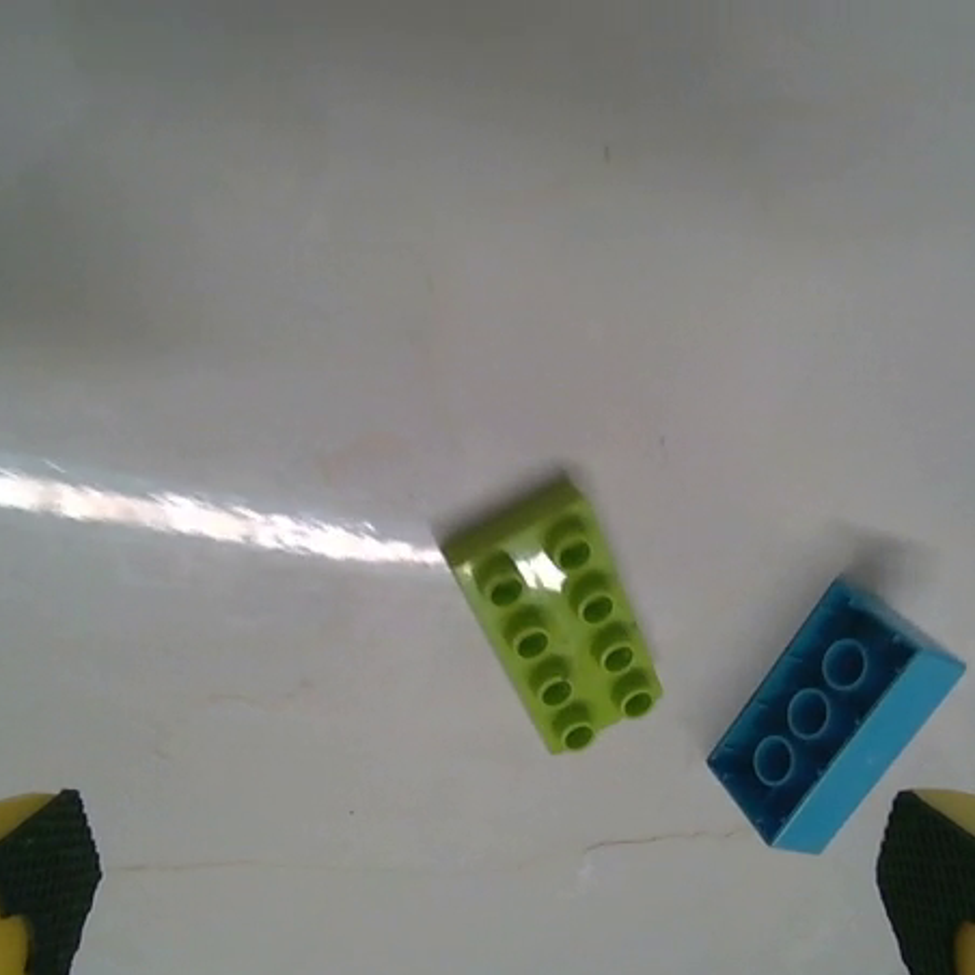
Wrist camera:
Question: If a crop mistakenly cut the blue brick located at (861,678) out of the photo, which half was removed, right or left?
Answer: right

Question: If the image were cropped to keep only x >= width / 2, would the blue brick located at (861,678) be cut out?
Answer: no

